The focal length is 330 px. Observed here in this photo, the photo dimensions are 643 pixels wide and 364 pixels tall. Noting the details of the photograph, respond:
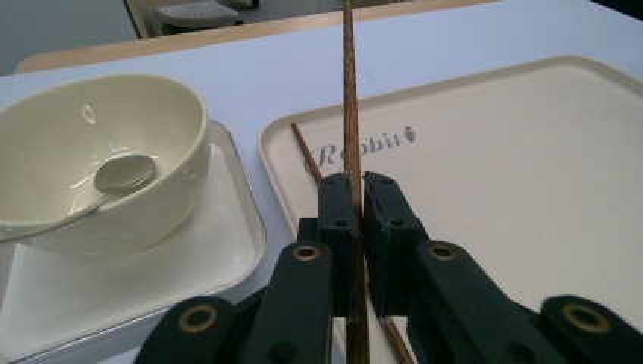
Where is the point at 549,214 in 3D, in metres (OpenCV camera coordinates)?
(0.157, 0.022, 0.225)

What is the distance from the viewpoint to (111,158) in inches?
8.87

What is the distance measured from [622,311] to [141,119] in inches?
12.40

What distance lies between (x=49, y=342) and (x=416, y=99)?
31.4 cm

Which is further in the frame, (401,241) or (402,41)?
(402,41)

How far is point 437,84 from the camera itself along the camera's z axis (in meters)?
0.318

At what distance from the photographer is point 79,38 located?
114.9cm

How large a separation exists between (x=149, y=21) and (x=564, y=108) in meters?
1.511

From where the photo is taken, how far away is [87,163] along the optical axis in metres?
0.218

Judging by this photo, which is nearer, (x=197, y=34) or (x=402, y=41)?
(x=402, y=41)

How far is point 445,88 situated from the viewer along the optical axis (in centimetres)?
32.3

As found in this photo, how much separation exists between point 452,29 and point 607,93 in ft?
0.621

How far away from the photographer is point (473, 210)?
226 mm

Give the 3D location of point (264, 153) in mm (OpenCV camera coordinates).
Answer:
(-44, -21, 252)

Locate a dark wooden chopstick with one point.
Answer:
(349, 91)

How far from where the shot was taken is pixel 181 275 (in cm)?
18.8

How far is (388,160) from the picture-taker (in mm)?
258

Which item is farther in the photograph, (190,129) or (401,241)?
(190,129)
